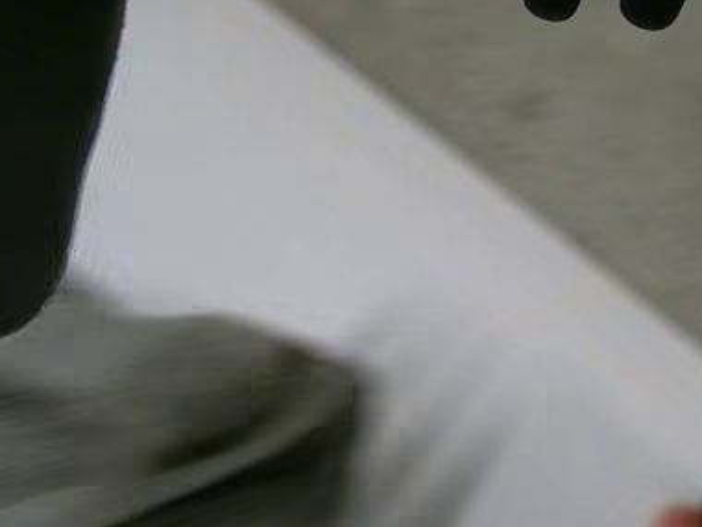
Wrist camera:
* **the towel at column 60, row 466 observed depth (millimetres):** 245
